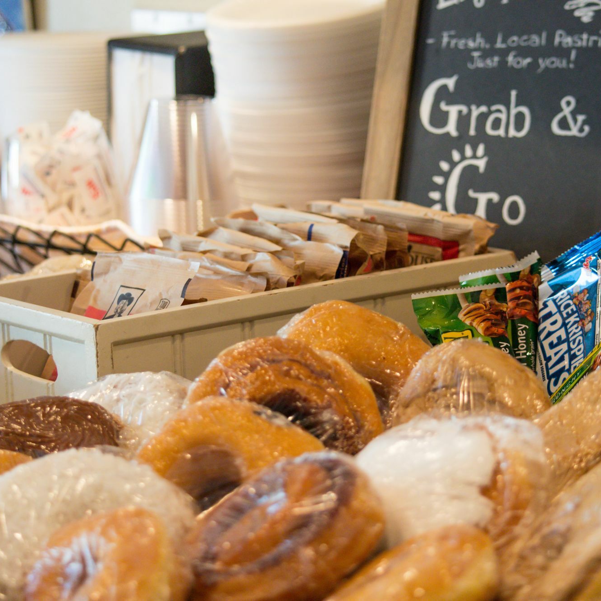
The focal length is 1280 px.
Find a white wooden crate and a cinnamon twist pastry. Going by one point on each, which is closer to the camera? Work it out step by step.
White wooden crate: at (144, 331), depth ≈ 73.1 cm
Cinnamon twist pastry: at (286, 532), depth ≈ 48.7 cm
Comparison: 48.7 < 73.1
Closer to the camera: cinnamon twist pastry
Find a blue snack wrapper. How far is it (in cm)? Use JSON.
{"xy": [581, 304], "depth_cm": 71.8}
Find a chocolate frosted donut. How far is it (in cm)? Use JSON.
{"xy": [31, 428], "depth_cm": 59.4}
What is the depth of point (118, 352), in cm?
72.0
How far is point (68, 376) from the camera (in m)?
0.741
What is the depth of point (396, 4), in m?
1.060
